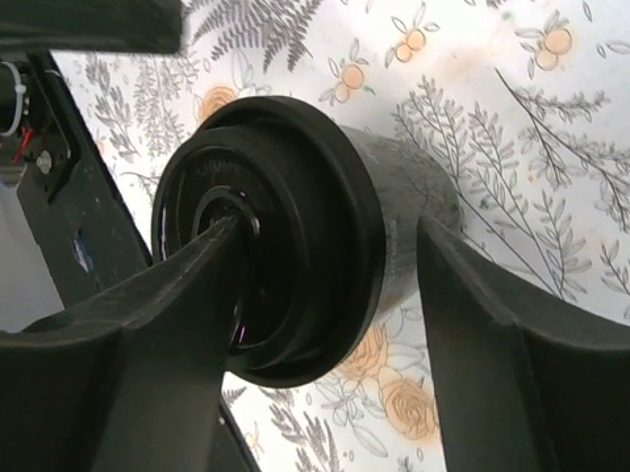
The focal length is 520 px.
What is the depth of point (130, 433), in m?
0.07
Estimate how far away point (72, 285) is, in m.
0.42
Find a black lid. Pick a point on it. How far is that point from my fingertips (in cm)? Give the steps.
Where the fingertips would meet: pixel (329, 230), depth ≈ 14.9 cm
Black lid: pixel (271, 163), depth ≈ 13.7 cm
Forward = object depth - fingertip depth = 13.7 - 14.9 = -1.2 cm
Right of the fingertips ≈ -1.5 cm
Down from the fingertips ≈ -1.9 cm
Distance = √(forward² + right² + down²) = √((-1.2)² + (-1.5)² + (-1.9)²) = 2.7 cm
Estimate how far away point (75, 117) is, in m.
0.42
